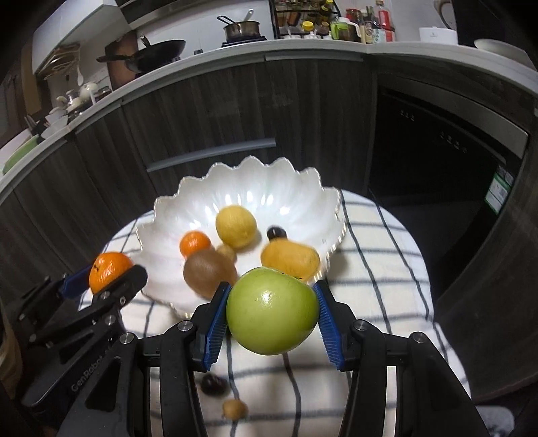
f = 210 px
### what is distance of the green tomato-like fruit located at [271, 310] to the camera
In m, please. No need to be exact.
approximately 0.09 m

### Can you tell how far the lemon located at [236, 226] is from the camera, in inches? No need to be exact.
approximately 10 in

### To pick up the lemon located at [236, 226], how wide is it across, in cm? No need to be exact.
approximately 5 cm

